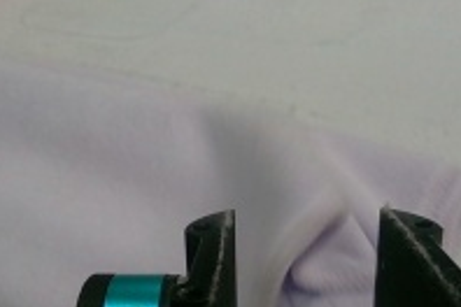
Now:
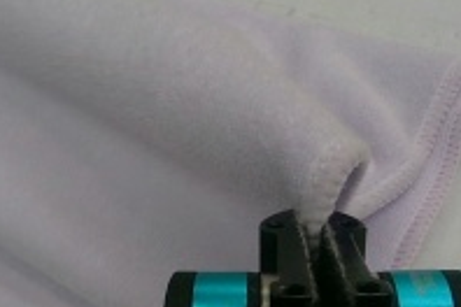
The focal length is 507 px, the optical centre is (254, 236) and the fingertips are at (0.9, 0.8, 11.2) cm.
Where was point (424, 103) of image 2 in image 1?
[415, 204]
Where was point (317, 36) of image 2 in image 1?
[316, 135]
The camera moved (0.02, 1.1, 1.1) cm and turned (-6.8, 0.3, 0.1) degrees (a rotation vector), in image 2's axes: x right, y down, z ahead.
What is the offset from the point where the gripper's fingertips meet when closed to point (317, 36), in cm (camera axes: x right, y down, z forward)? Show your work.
Same point in image 1: (316, 135)
Lens distortion: small
Corrected for the turn = (316, 135) rotated by (6.8, -0.3, -0.1) degrees = (315, 71)
Disparity in y = 71 - 36 = 35 px
Pixels from centre = 71 - 236 = -165 px
Depth = (focal length * move down - pixels from centre * move ahead) / disparity = (507 * 1.1 - (-165) * 1.1) / 35 = (557.7 - (-181.5)) / 35 = 739.2 / 35 = 21.1 cm
Right of the camera = (x - centre x) * depth / focal length = (317 - 254) * 21.1 / 507 = 2.6 cm
Down from the camera = (y - centre y) * depth / focal length = (36 - 236) * 21.1 / 507 = -8.3 cm
Offset = (right, down, depth) - fingertips = (2.6, -8.3, 21.1) - (0.9, 0.8, 11.2) = (1.7, -9.1, 9.9) cm
Between the fingers? no
